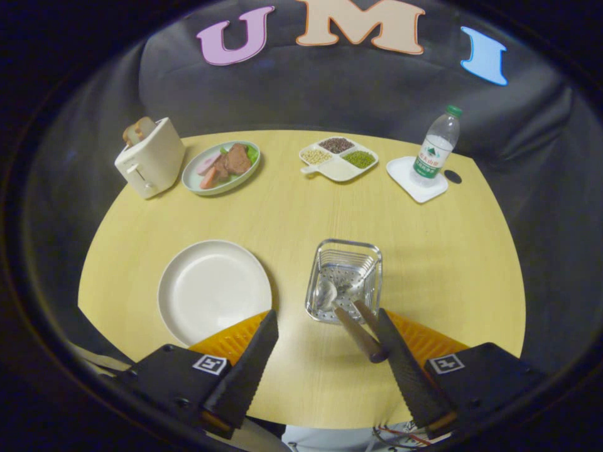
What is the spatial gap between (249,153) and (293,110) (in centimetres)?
25.5

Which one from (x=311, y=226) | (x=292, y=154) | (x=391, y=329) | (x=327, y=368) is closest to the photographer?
(x=391, y=329)

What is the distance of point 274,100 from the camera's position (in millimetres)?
553

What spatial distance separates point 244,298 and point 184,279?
0.417 feet

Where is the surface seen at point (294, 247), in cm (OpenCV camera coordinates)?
(-1.3, 4.1, 35.0)

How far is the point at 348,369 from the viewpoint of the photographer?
223 millimetres

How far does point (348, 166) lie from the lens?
44.3 centimetres

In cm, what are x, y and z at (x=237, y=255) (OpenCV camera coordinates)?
(-10.9, 5.5, 33.2)

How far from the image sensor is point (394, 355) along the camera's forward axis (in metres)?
0.083

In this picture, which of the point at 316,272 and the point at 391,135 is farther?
the point at 391,135

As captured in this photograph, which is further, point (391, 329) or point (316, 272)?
point (316, 272)

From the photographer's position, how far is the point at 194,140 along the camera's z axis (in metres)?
0.651

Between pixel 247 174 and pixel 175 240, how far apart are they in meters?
0.230

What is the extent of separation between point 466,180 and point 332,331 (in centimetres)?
52.3

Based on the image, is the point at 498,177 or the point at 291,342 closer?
the point at 291,342

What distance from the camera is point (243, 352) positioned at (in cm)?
8.1

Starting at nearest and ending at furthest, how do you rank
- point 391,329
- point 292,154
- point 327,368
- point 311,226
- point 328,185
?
point 391,329 < point 327,368 < point 311,226 < point 328,185 < point 292,154

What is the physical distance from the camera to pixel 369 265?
263 millimetres

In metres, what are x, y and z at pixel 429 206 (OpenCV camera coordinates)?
(0.266, -0.049, 0.369)

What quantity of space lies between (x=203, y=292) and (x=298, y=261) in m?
0.178

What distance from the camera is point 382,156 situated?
1.562 feet

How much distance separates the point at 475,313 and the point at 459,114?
41.3 cm

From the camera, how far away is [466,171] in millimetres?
421
